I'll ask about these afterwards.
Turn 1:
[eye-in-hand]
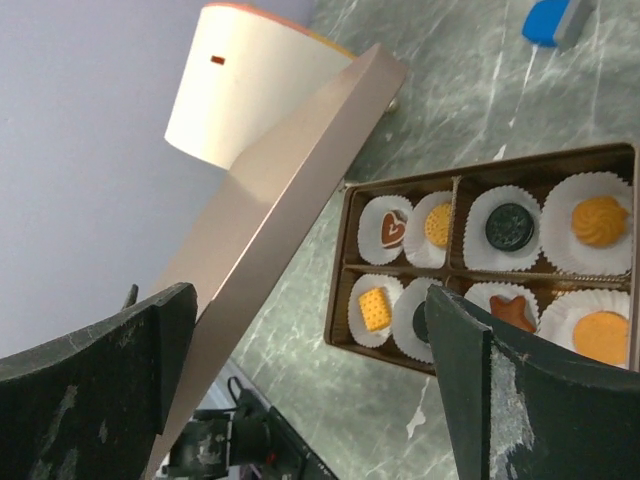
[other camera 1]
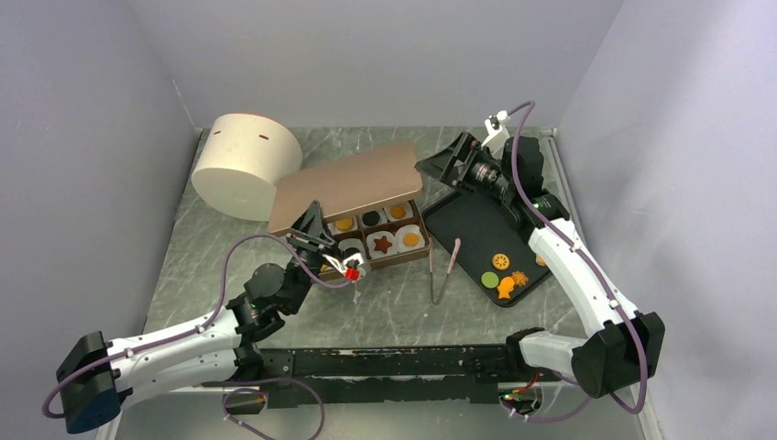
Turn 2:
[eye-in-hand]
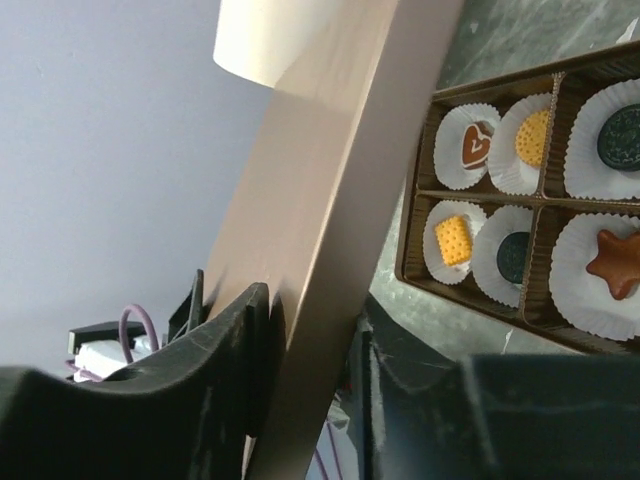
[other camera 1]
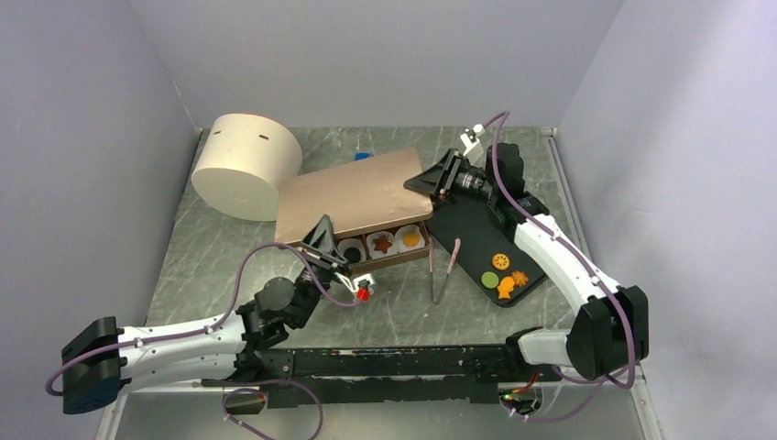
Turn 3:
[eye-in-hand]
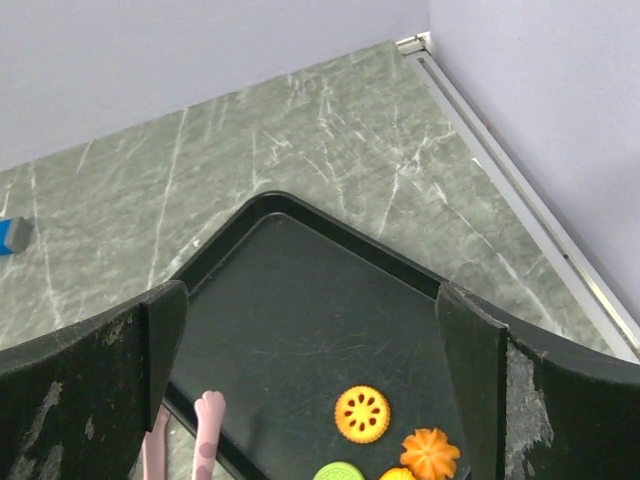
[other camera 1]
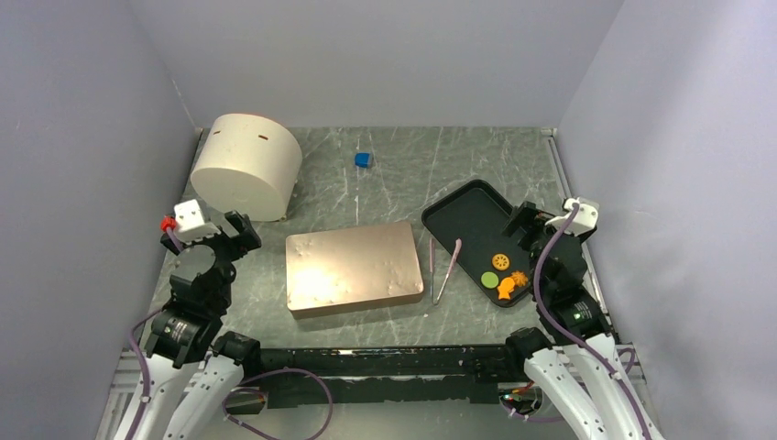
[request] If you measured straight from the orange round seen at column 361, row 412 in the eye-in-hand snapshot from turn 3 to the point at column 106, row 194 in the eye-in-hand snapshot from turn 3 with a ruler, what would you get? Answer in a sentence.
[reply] I get 43.5 centimeters.
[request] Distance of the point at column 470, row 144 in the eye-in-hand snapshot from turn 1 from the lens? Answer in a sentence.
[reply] The camera is 48.0 centimeters from the point at column 470, row 144 in the eye-in-hand snapshot from turn 1.
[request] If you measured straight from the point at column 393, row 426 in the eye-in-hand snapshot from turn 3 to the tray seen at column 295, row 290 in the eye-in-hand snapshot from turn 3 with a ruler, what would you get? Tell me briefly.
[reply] ~16.1 centimeters
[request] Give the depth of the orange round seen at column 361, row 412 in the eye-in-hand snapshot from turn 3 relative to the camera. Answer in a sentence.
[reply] It's roughly 36.4 centimeters from the lens.
